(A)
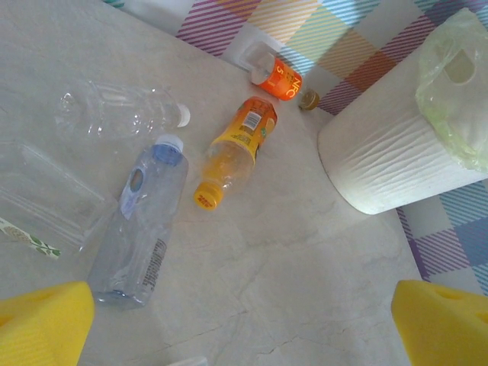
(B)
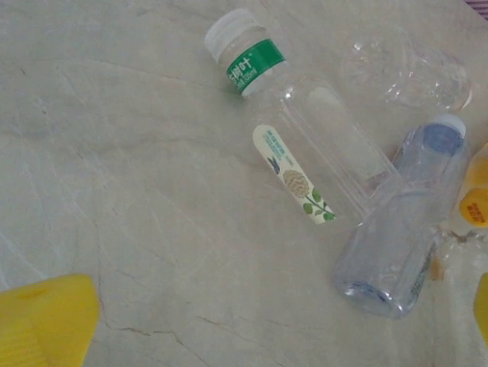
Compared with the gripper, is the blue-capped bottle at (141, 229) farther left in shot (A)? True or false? true
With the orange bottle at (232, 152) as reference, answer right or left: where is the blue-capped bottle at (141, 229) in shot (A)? left
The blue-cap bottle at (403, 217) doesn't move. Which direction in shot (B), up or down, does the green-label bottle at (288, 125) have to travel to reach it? down
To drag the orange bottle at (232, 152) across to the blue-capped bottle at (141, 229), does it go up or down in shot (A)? down
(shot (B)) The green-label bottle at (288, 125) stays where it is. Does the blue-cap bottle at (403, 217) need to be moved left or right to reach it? left
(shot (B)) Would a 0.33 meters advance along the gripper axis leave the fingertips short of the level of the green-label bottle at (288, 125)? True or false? false
